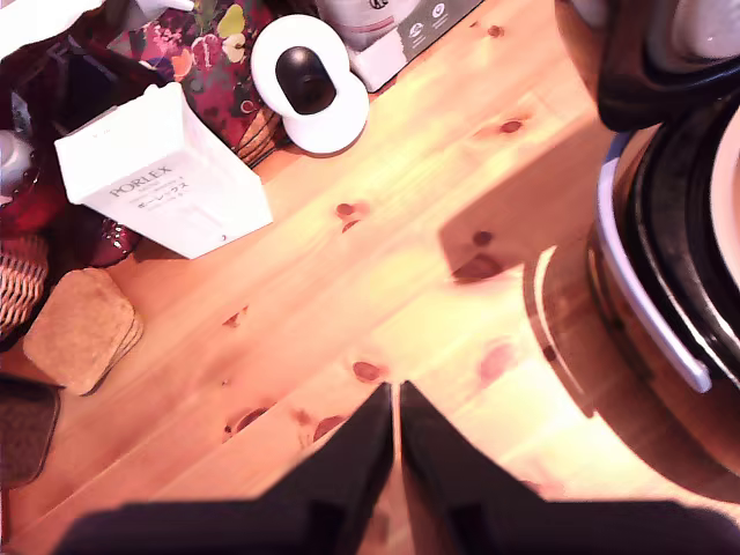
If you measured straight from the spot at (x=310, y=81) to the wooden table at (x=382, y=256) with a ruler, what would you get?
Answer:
14.6 centimetres
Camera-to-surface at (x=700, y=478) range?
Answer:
33.4 centimetres
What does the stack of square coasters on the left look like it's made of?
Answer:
The coasters look like they're made of cork.
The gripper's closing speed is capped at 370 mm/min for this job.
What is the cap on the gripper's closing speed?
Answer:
The closing speed is capped at 370 mm/min.
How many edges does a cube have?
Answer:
Twelve edges
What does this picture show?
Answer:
It shows a gripper's view of a knotty wooden surface with household items such as a white box, coasters and dark rounded objects around its edges.
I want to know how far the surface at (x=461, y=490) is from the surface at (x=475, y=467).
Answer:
0.9 centimetres
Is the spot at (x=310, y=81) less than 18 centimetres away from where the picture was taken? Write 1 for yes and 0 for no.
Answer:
0
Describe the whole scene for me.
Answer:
A gripper with two dark fingers points at a pale, knotty wooden surface. A white box, a white device with a dark oval face, a fruit-patterned item, some tan square coasters and part of a woven basket sit towards the left and top. On the right are dark, rounded objects that cast shadows on the wood.
